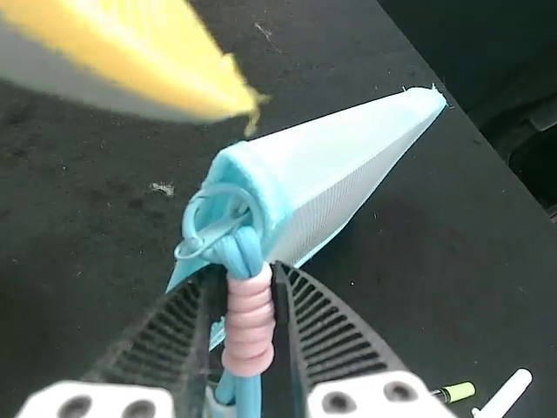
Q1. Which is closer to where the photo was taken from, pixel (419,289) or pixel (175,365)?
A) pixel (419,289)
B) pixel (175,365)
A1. B

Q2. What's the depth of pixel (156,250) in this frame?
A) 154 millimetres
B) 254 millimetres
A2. B

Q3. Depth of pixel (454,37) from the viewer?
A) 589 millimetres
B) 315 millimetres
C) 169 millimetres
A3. A

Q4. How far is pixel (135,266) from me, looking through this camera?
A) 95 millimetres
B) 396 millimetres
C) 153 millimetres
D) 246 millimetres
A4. D

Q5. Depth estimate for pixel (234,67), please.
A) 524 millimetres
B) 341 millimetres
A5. B

